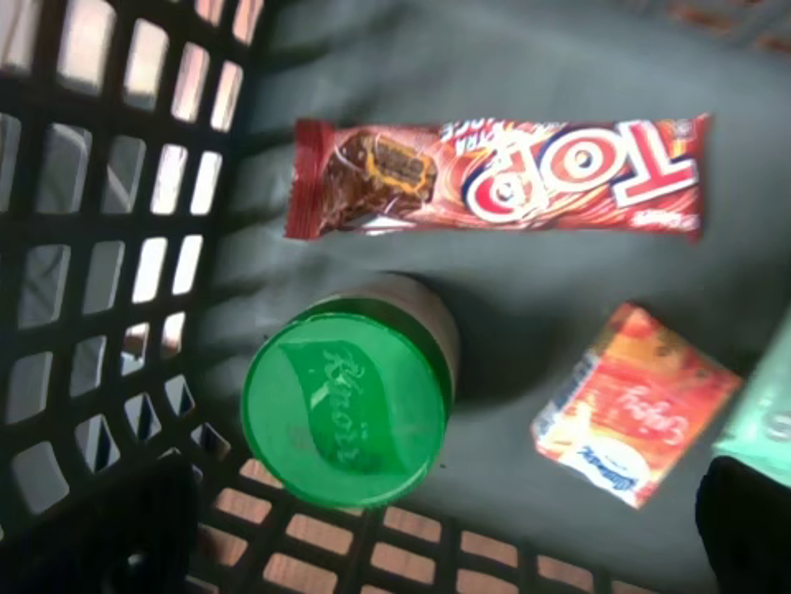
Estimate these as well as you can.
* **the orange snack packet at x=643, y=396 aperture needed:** 53 millimetres.
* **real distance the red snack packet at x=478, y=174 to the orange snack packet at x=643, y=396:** 112 millimetres.
